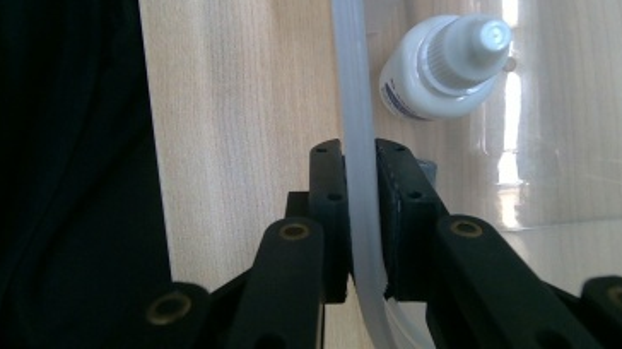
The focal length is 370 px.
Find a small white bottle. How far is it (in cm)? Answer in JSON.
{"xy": [445, 62], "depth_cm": 8.9}
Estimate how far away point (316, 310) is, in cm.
4.9
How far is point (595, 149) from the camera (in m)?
0.162
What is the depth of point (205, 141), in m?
0.165
